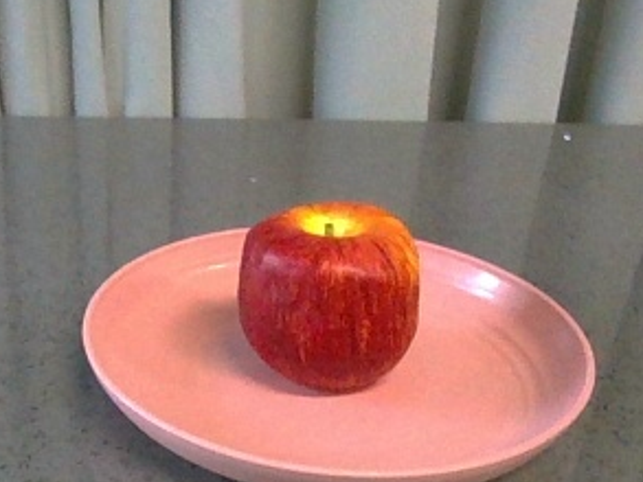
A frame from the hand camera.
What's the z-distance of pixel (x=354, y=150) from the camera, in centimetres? About 67.4 cm from the camera.
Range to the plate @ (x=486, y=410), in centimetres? I'd say 33.8 cm.
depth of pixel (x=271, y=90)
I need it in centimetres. Depth: 75.6 cm.
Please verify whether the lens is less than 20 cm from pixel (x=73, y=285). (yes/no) No.
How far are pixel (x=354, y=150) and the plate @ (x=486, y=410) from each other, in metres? approx 0.363 m
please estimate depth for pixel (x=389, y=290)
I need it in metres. That's 0.317 m.
